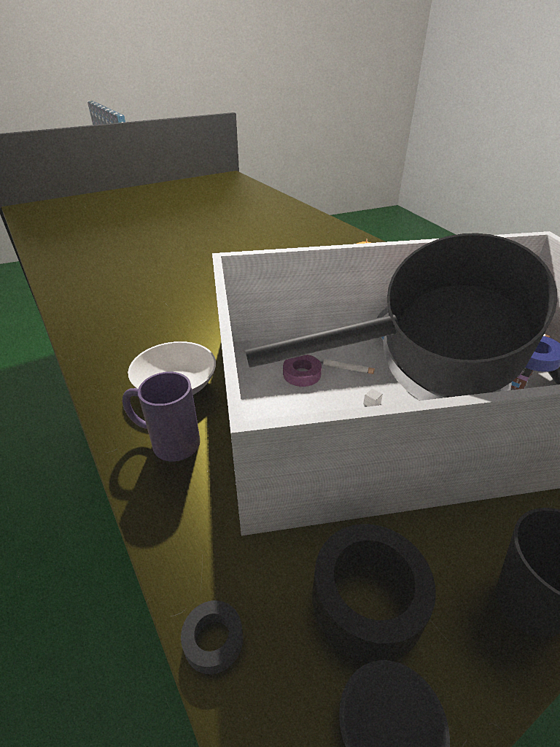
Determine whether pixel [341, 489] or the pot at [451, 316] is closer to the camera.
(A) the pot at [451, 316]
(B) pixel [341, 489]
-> (B)
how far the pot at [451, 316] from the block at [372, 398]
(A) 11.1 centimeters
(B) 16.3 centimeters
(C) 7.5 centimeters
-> (B)
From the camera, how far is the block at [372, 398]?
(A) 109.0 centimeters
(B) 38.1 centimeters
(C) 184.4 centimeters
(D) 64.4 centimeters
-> (D)
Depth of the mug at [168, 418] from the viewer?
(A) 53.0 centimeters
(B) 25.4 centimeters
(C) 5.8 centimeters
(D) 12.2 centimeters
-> (A)
